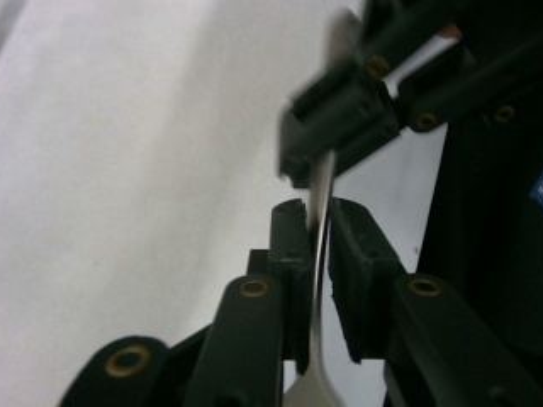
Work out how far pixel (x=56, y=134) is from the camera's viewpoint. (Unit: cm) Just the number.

17.1

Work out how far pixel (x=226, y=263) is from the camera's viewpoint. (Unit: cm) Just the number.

17.0

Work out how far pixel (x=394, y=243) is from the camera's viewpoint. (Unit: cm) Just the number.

17.9

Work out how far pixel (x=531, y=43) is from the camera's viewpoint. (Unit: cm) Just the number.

9.1

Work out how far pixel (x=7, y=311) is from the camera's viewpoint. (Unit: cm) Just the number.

15.8

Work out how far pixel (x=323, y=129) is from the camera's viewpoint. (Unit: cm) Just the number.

9.7

